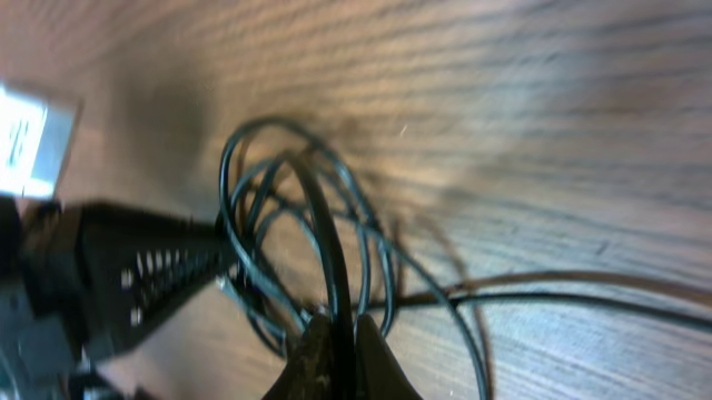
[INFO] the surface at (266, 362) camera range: 26.9 centimeters
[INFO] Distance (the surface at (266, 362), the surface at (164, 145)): 17.3 centimeters
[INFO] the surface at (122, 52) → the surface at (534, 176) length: 24.8 centimeters
